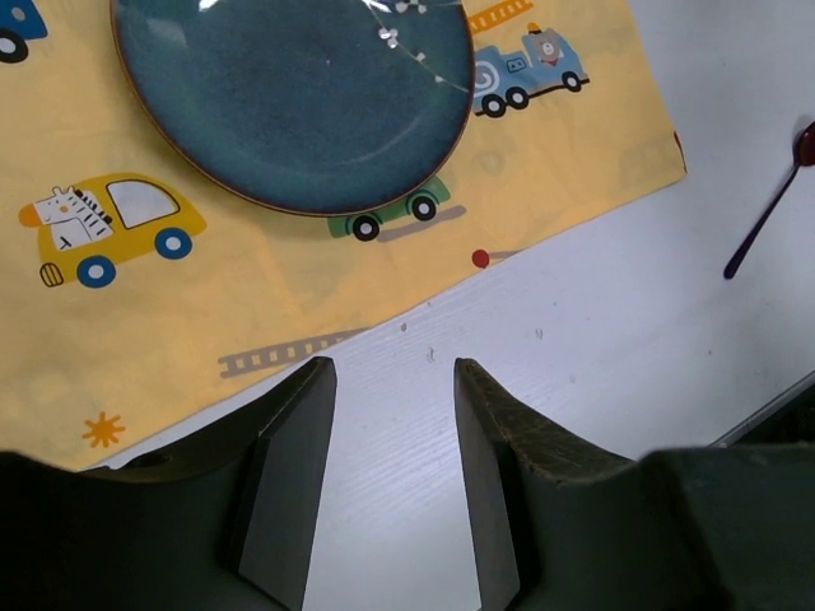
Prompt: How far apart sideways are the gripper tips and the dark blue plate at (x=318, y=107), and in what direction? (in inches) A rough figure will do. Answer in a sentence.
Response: In the left-right direction, the dark blue plate at (x=318, y=107) is displaced from the claw by 2 in to the left.

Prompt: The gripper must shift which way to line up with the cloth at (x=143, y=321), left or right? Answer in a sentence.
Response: The side of the gripper that the cloth at (x=143, y=321) is on is the left.

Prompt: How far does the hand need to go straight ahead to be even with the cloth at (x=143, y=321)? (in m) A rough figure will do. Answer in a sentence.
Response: Depth-wise, along the approach, the cloth at (x=143, y=321) lies in front of the fingers by 0.09 m.

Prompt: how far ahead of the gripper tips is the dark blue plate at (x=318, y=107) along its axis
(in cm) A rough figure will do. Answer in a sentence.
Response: In the pointing direction, the distance still to close between the jaws and the dark blue plate at (x=318, y=107) is 22 cm.

